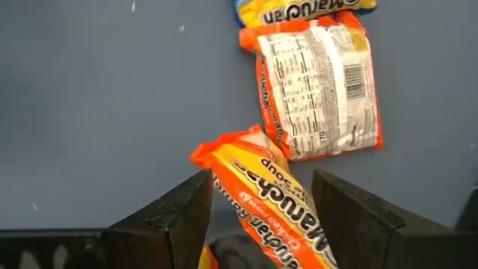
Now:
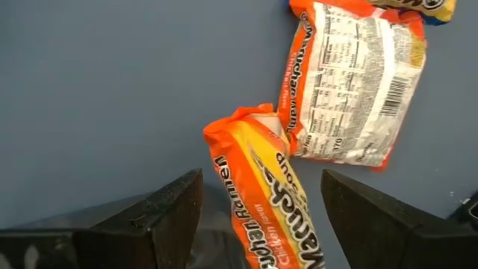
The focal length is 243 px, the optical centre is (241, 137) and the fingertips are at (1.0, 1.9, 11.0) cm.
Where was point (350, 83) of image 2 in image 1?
[309, 84]
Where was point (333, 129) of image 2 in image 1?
[312, 126]
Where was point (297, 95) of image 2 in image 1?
[273, 109]
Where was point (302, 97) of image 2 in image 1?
[276, 110]
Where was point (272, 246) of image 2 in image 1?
[280, 235]
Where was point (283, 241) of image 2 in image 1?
[286, 227]
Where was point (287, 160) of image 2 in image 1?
[275, 163]
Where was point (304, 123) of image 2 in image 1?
[287, 130]
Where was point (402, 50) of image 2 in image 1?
[343, 43]
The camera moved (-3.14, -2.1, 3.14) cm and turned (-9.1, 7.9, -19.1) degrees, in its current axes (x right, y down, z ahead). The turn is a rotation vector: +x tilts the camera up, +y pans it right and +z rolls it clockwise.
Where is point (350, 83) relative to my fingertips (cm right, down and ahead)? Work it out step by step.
Match in image 1: (309, 84)
Lens distortion: small
With the camera's turn undone = (309, 84) rotated by (9.1, -7.9, 19.1) degrees = (296, 65)
Parallax in x = 296 - 350 = -54 px
Pixels from centre = 296 - 241 = 55 px
Depth = (focal length * move right - pixels from centre * move ahead) / parallax = (243 * (-3.14) - 55 * 3.14) / (-54) = (-763.02 - 172.7) / (-54) = -935.72 / (-54) = 17.3 cm
Right of the camera: about 7.9 cm
Down from the camera: about -3.9 cm
From the fingertips = (right, down, depth) - fingertips = (7.9, -3.9, 17.3) - (1.0, 1.9, 11.0) = (6.9, -5.8, 6.3) cm
Between the fingers? no
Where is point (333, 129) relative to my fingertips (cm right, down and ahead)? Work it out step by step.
Match in image 1: (312, 126)
Lens distortion: small
With the camera's turn undone = (312, 126) rotated by (9.1, -7.9, 19.1) degrees = (284, 106)
Parallax in x = 284 - 333 = -49 px
Pixels from centre = 284 - 241 = 43 px
Depth = (focal length * move right - pixels from centre * move ahead) / parallax = (243 * (-3.14) - 43 * 3.14) / (-49) = (-763.02 - 135.02) / (-49) = -898.04 / (-49) = 18.3 cm
Right of the camera = (x - centre x) * depth / focal length = (333 - 241) * 18.3 / 243 = 6.9 cm
Down from the camera = (y - centre y) * depth / focal length = (129 - 137) * 18.3 / 243 = -0.6 cm
From the fingertips = (right, down, depth) - fingertips = (6.9, -0.6, 18.3) - (1.0, 1.9, 11.0) = (5.9, -2.5, 7.3) cm
Between the fingers? no
